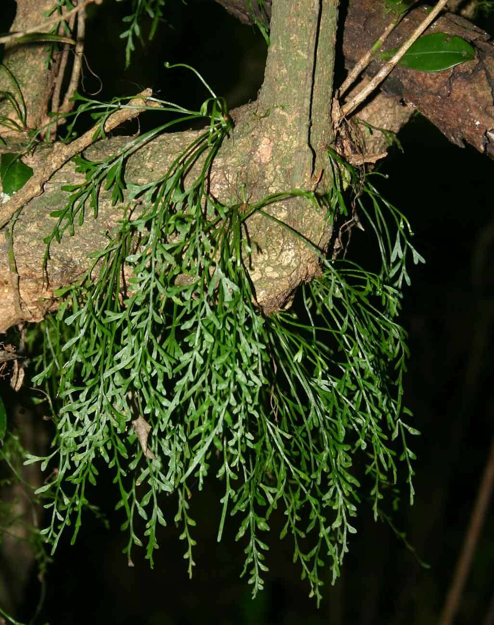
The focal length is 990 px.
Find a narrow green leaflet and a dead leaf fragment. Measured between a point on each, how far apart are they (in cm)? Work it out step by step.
Narrow green leaflet: at (434, 52), depth ≈ 62.8 cm
Dead leaf fragment: at (143, 435), depth ≈ 61.8 cm
Offset across the image ≈ 30.3 cm
Depth offset = 62.8 - 61.8 = 1.0 cm
Total distance = √(offset across the image² + depth offset²) = √(30.3² + 1.0²) = 30.3 cm
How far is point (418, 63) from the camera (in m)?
0.632
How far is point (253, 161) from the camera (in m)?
0.622
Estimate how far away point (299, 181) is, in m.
0.615
